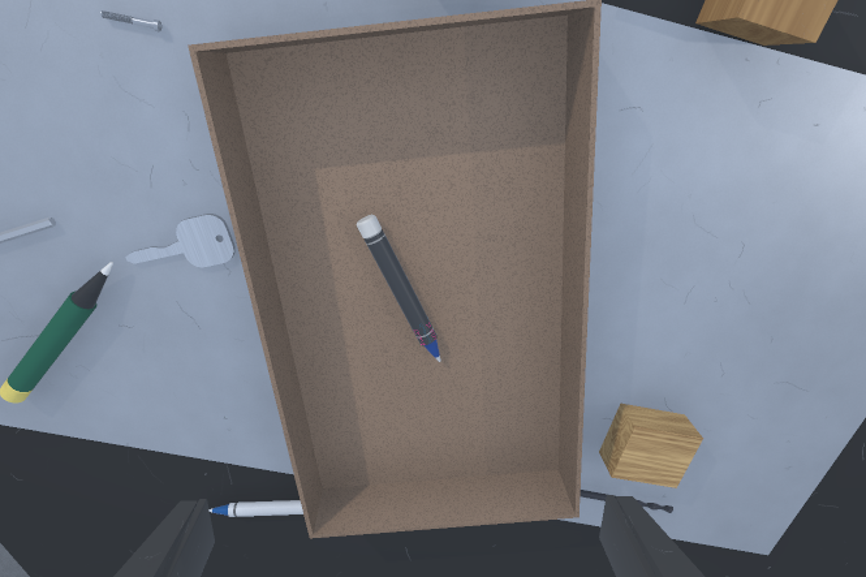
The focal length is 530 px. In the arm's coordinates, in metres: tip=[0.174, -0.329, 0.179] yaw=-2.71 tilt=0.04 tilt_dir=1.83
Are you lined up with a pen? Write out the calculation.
Pen: pixel (399, 283)
Where the gripper would land: (408, 290)
Offset right in the picture ≈ -0.006 m
Offset up in the picture ≈ 0.005 m
Picture right, in the arm's axes = (cos(yaw), sin(yaw)) = (cos(-2.71), sin(-2.71)) = (-0.908, -0.418)
Picture up, in the arm's axes = (-sin(yaw), cos(yaw)) = (0.418, -0.908)
Move = offset right * picture right + offset up * picture up = -0.006 * (-0.908, -0.418) + 0.005 * (0.418, -0.908) = (0.008, -0.002) m
New position = tip + move = (0.174, -0.329) + (0.008, -0.002) = (0.182, -0.331) m
Distance to move = sqrt(0.008^2 + (-0.002)^2) = 0.008 m
Lined up (within 0.02 m)? 0.008 < 0.02, so yes
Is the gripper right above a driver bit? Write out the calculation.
Driver bit: pixel (18, 232)
Where the gripper would land: (408, 290)
Offset right in the picture ≈ -0.203 m
Offset up in the picture ≈ 0.030 m
Picture right, in the arm's axes = (cos(yaw), sin(yaw)) = (cos(-2.71), sin(-2.71)) = (-0.908, -0.418)
Picture up, in the arm's axes = (-sin(yaw), cos(yaw)) = (0.418, -0.908)
Move = offset right * picture right + offset up * picture up = -0.203 * (-0.908, -0.418) + 0.030 * (0.418, -0.908) = (0.197, 0.058) m
New position = tip + move = (0.174, -0.329) + (0.197, 0.058) = (0.371, -0.271) m
Distance to move = sqrt(0.197^2 + 0.058^2) = 0.205 m
Lined up (within 0.02 m)? 0.205 >= 0.02, so no
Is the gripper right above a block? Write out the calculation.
Block: pixel (649, 446)
Where the gripper would land: (408, 290)
Offset right in the picture ≈ 0.140 m
Offset up in the picture ≈ -0.094 m
Picture right, in the arm's axes = (cos(yaw), sin(yaw)) = (cos(-2.71), sin(-2.71)) = (-0.908, -0.418)
Picture up, in the arm's axes = (-sin(yaw), cos(yaw)) = (0.418, -0.908)
Move = offset right * picture right + offset up * picture up = 0.140 * (-0.908, -0.418) + (-0.094) * (0.418, -0.908) = (-0.166, 0.027) m
New position = tip + move = (0.174, -0.329) + (-0.166, 0.027) = (0.008, -0.302) m
Distance to move = sqrt((-0.166)^2 + 0.027^2) = 0.168 m
Lined up (within 0.02 m)? 0.168 >= 0.02, so no
